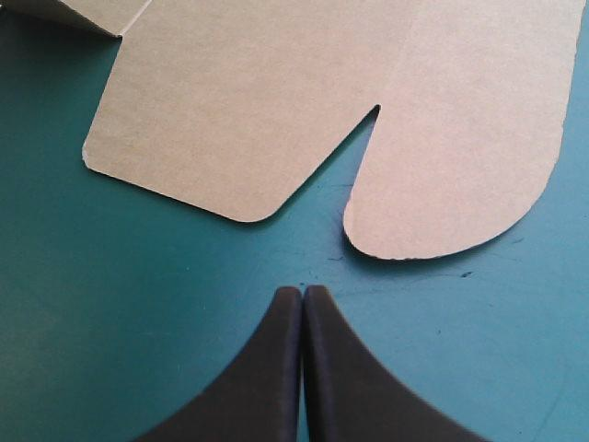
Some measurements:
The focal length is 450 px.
Given the surface at column 254, row 384 and the surface at column 379, row 319, return the one farther from the camera. Reply in plain English. -> I think the surface at column 379, row 319.
Given the surface at column 138, row 219 and the surface at column 251, row 381, return the one farther from the camera. Reply in plain English. -> I think the surface at column 138, row 219.
Given the surface at column 253, row 417 and the surface at column 305, row 355, return the one farther from the camera. Reply in plain English. -> I think the surface at column 305, row 355.
What depth does the camera see the surface at column 370, row 385 at in centimetres? Reply in plain English. -> The depth is 7.4 centimetres.
How much distance lies between the surface at column 253, row 417 and the surface at column 379, row 319, point to point in centimetres? Reply in plain English. -> That's roughly 14.7 centimetres.
Tell me how far it is between the surface at column 138, row 219 and the surface at column 305, row 355. Report lengths in centimetres. Reply in plain English. -> Around 16.4 centimetres, point to point.
